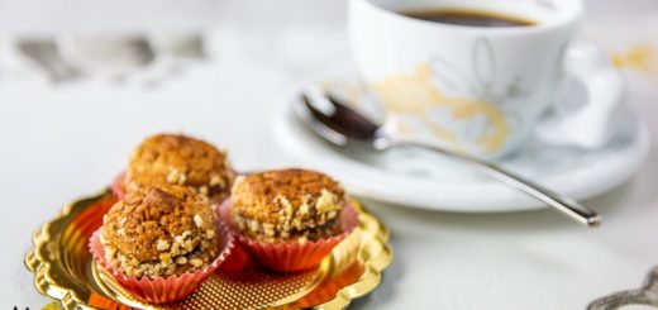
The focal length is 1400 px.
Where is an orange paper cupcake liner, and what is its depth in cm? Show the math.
Position in the image: (163, 284)
Edges: (95, 261), (217, 268)
Span in pixels = √((217 - 95)² + (268 - 261)²) = 122 px
Physical span ≈ 4.2 cm
Distance from the camera = focal length · physical span / span in pixels = 1400 · 4.2 / 122 = 48.2 cm
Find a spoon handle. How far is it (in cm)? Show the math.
Position in the image: (518, 184)
Edges: (394, 143), (599, 219)
Span in pixels = √((599 - 394)² + (219 - 143)²) = 219 px
Physical span ≈ 8.2 cm
Distance from the camera = focal length · physical span / span in pixels = 1400 · 8.2 / 219 = 52.4 cm
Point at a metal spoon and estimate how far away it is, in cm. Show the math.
Position in the image: (380, 138)
Edges: (294, 105), (600, 217)
Span in pixels = √((600 - 294)² + (217 - 105)²) = 326 px
Physical span ≈ 13.9 cm
Distance from the camera = focal length · physical span / span in pixels = 1400 · 13.9 / 326 = 59.7 cm
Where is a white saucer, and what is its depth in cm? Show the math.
Position in the image: (459, 179)
Edges: (277, 141), (634, 171)
Span in pixels = √((634 - 277)² + (171 - 141)²) = 358 px
Physical span ≈ 14.4 cm
Distance from the camera = focal length · physical span / span in pixels = 1400 · 14.4 / 358 = 56.3 cm
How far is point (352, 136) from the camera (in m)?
0.593
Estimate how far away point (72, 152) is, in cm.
60.7
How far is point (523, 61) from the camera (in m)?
0.560
